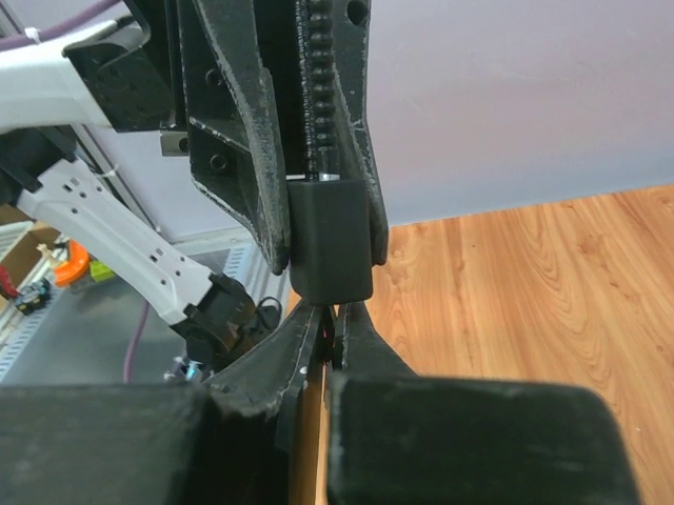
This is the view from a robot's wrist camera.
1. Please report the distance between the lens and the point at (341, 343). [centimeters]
9.9 cm
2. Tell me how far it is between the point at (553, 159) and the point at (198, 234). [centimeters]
63.7 cm
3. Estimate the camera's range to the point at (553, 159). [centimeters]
69.6 cm
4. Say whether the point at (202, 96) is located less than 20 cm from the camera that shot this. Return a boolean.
true
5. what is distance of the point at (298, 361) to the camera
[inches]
3.5 in
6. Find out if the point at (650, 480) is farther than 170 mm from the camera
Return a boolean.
true
